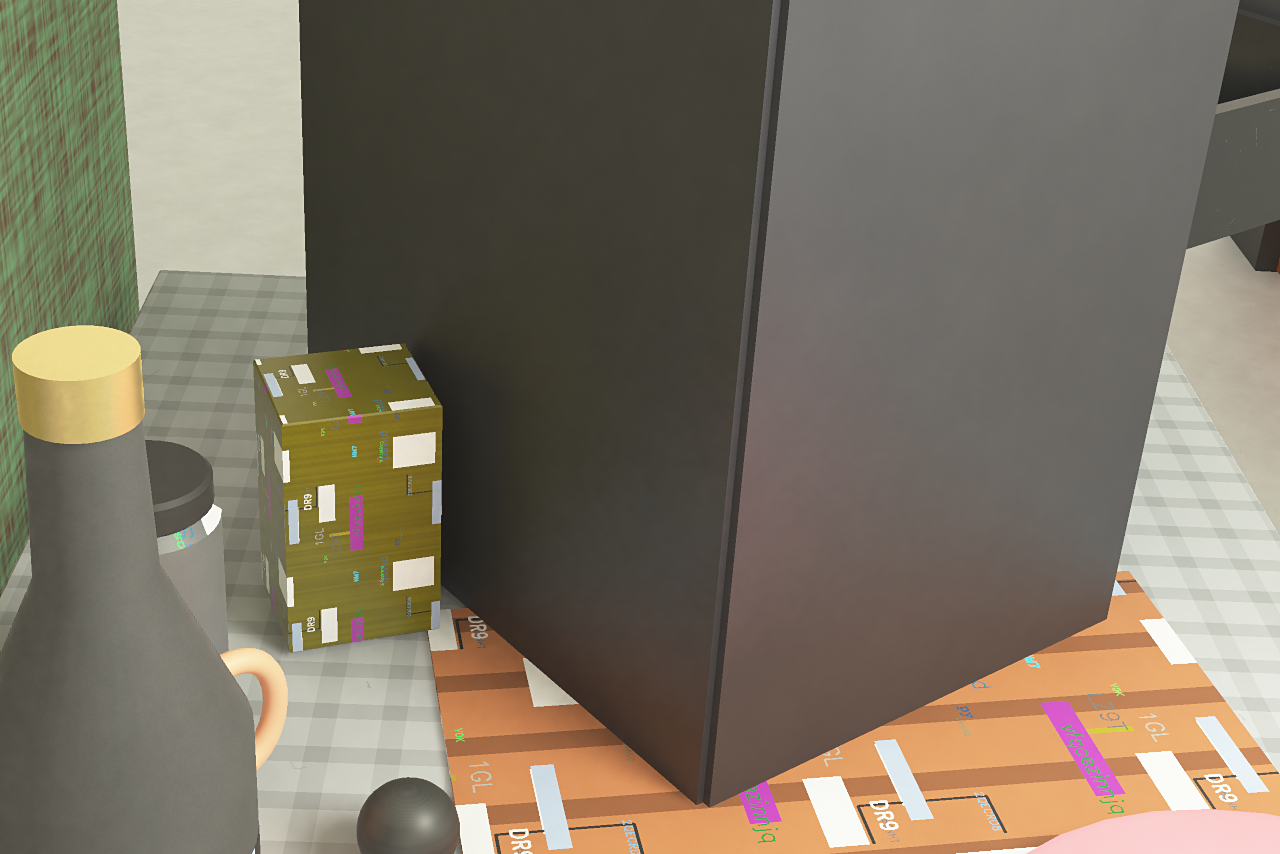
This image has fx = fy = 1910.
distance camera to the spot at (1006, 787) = 81 cm
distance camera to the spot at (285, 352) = 113 cm
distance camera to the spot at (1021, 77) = 71 cm
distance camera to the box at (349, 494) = 83 cm
